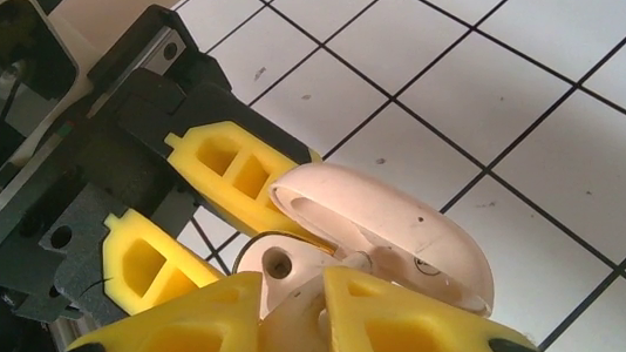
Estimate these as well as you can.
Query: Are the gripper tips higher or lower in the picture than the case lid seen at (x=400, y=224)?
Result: In the picture, the gripper tips appear lower than the case lid seen at (x=400, y=224).
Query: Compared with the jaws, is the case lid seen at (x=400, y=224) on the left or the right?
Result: Right.
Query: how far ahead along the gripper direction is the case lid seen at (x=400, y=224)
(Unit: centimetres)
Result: 0.8 cm ahead.
